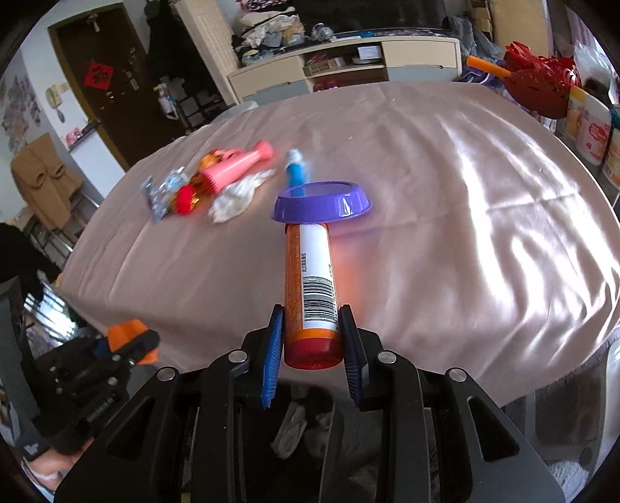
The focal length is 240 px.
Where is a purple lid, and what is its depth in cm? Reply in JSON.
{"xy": [322, 203], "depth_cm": 14.3}
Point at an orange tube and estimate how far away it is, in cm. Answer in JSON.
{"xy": [310, 279], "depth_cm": 11.9}
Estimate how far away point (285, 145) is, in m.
0.303
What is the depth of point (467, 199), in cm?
16.1
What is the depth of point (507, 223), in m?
0.138
